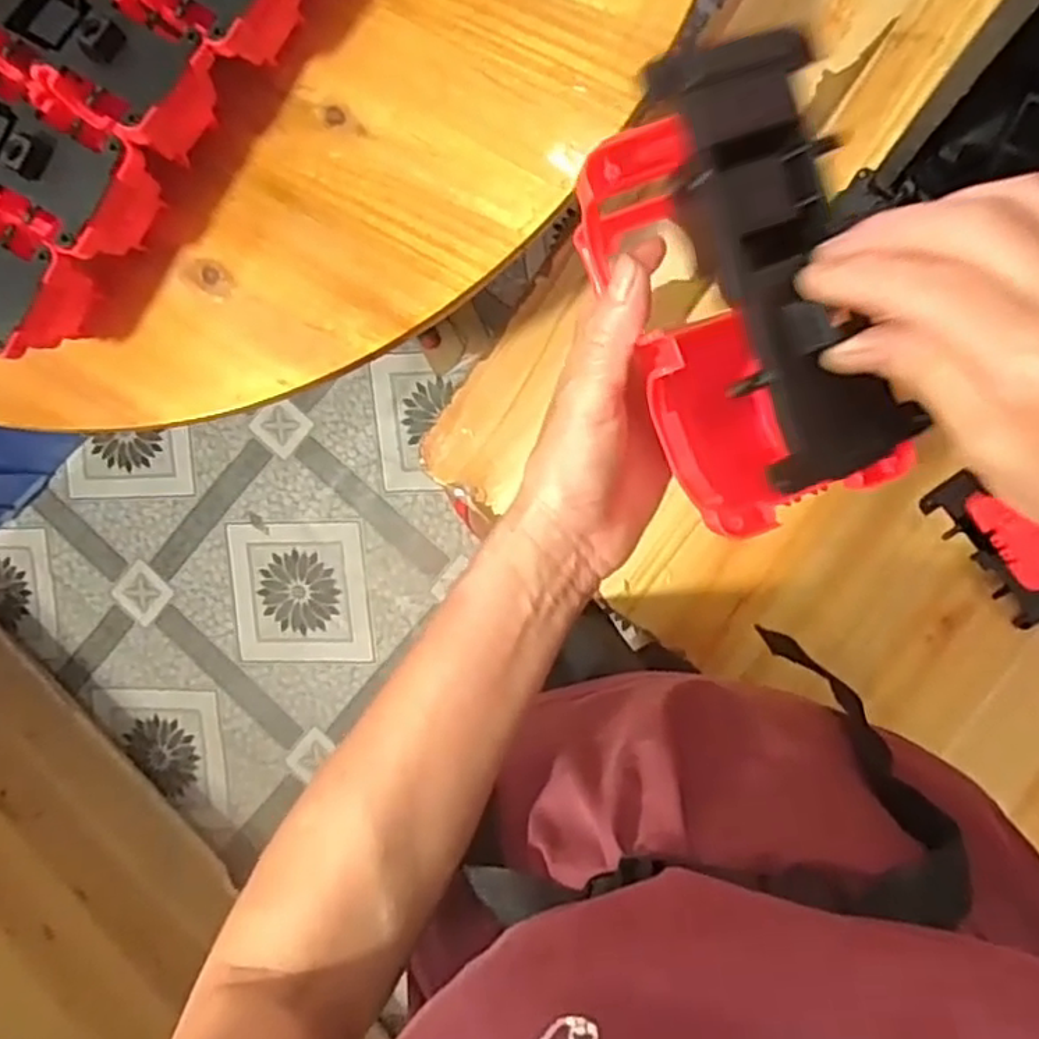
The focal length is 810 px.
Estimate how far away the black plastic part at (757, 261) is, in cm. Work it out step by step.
Edge pixels: (716, 44), (854, 475)
Actual size ≈ 15.5 cm
Size in pixels = √((854 - 716)² + (475 - 44)²) = 453 px
Depth = focal length · actual size / size in pixels = 810 · 15.5 / 453 = 27.7 cm
